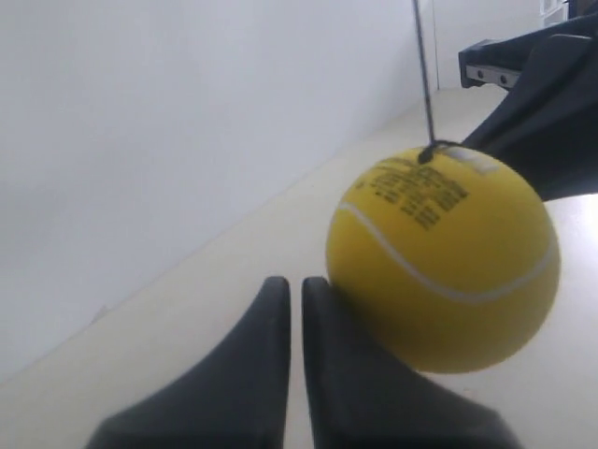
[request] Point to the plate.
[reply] Not in view.
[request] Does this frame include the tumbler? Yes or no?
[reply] No.
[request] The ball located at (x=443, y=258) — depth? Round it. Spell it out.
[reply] Ten centimetres.
